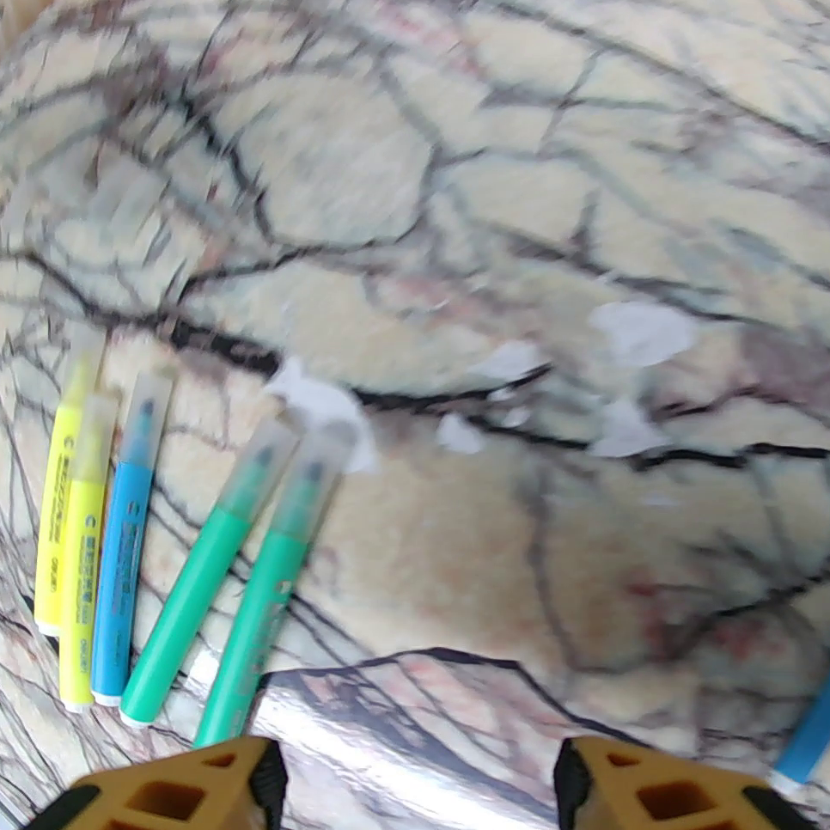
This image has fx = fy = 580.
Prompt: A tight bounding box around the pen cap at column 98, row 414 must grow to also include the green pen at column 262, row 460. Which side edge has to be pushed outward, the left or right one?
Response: right

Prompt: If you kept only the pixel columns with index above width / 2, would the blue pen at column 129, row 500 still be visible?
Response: no

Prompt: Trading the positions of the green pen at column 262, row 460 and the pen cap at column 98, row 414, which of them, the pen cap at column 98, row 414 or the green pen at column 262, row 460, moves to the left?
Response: the green pen

